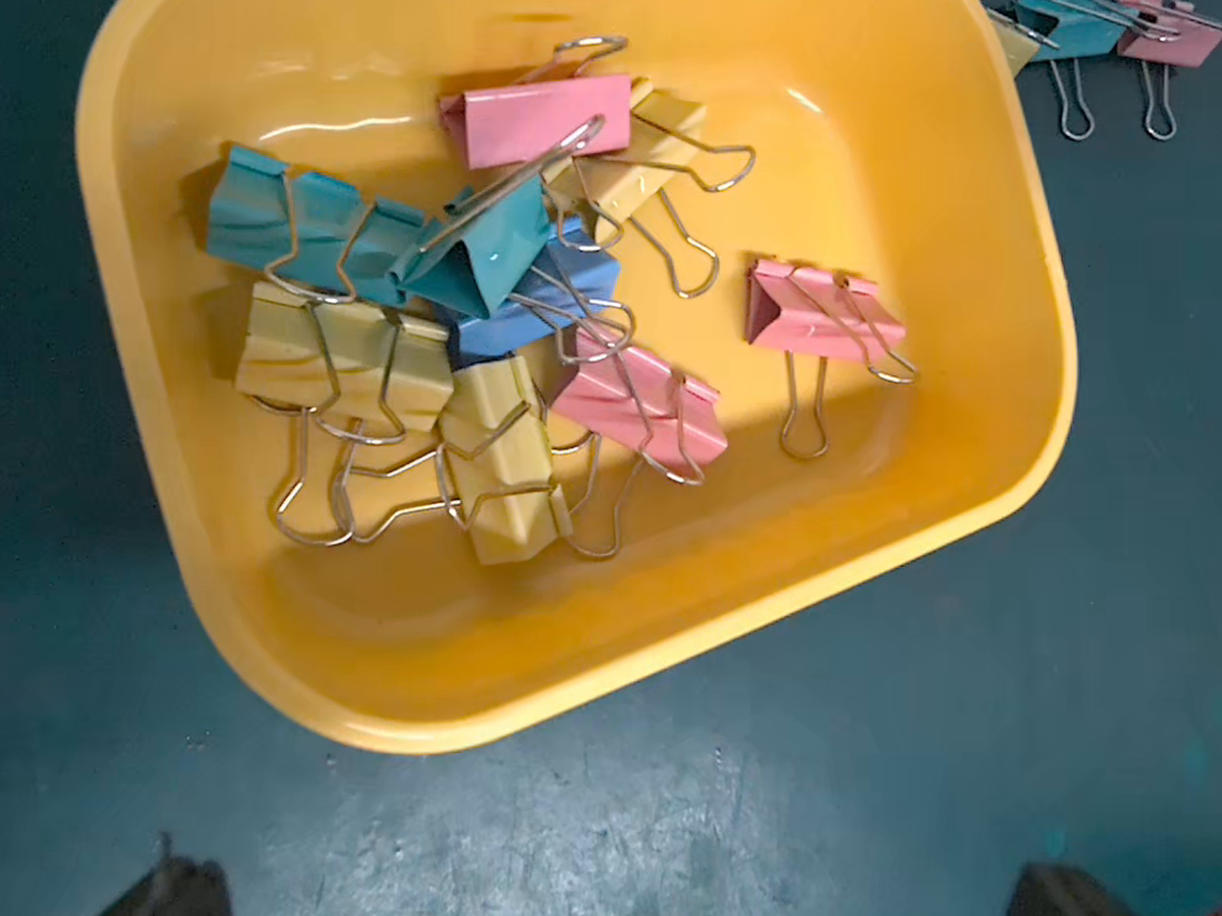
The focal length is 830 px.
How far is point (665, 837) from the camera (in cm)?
24.8
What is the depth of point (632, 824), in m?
0.245
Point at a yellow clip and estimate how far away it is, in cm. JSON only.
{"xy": [496, 443], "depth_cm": 22.0}
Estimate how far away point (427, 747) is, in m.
0.160
